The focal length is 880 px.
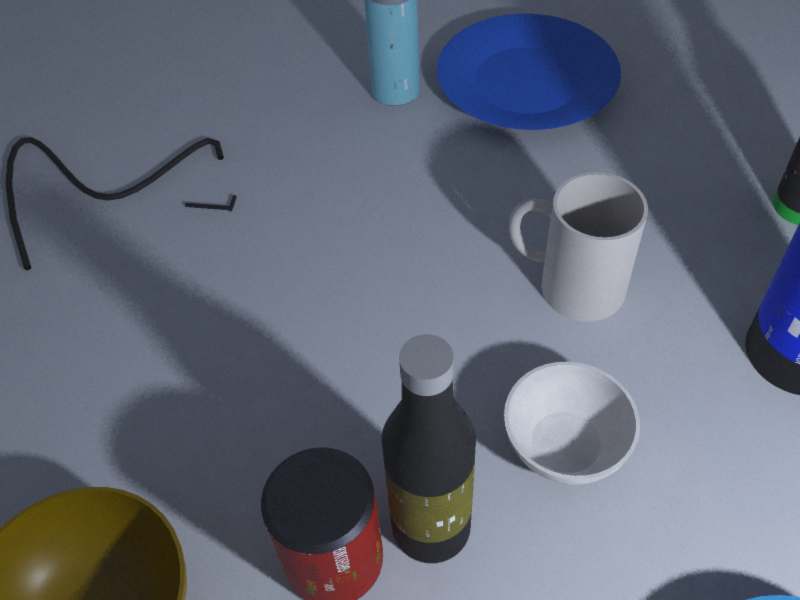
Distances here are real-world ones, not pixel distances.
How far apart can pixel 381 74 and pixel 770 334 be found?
469 mm

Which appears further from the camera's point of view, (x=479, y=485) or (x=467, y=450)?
(x=479, y=485)

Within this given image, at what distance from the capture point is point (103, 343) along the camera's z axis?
78.1 cm

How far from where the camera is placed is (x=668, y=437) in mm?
702

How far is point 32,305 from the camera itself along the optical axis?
81.0 centimetres

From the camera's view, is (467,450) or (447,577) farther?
(447,577)

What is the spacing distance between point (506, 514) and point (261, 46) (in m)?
0.638

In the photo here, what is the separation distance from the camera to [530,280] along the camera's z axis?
31.68 inches

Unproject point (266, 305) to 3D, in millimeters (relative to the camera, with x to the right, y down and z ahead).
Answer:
(-122, 5, 799)

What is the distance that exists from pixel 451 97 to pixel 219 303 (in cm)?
33.8

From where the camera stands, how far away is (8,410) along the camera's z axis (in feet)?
2.436

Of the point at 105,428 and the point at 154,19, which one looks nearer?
the point at 105,428

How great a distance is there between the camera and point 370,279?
81.3 cm

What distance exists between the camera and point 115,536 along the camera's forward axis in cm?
64.9

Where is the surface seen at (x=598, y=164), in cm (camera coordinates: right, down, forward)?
(20.2, -13.8, 89.2)

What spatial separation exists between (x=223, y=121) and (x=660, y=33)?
0.512m

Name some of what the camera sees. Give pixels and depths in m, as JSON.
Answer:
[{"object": "can", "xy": [324, 524], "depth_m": 0.553}, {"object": "hex key", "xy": [213, 206], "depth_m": 0.872}]

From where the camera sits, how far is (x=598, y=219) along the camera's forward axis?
0.773 meters
